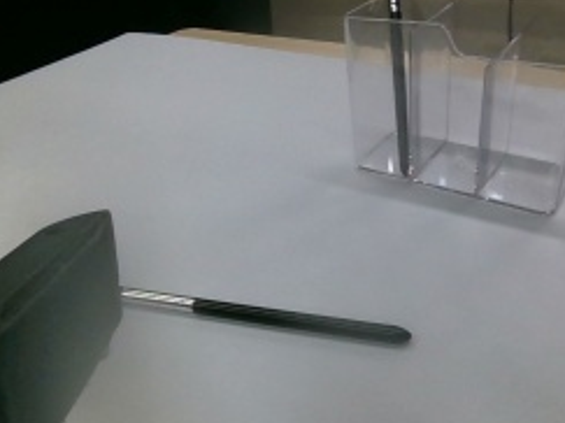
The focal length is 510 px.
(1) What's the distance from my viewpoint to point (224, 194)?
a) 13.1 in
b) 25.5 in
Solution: a
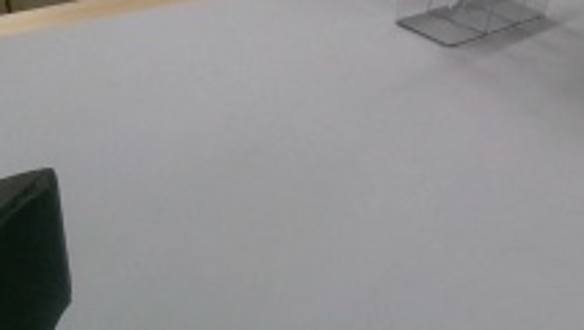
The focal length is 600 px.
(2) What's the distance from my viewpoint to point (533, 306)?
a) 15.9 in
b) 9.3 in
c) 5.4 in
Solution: b
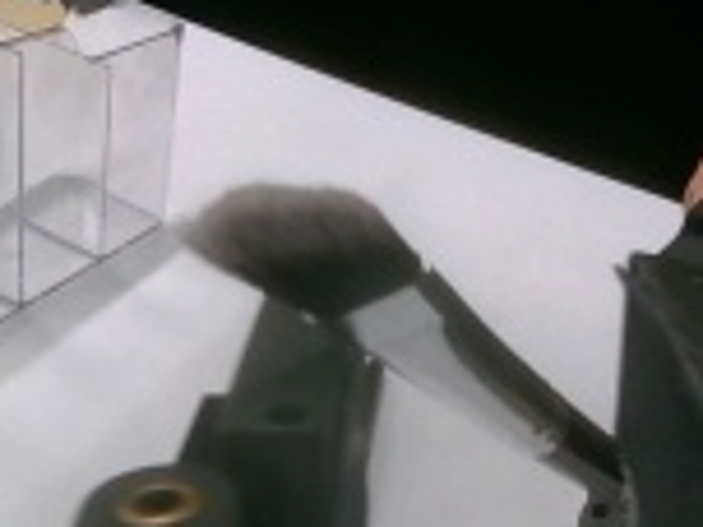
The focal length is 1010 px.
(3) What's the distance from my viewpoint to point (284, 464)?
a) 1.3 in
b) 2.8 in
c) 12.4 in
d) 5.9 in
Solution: b
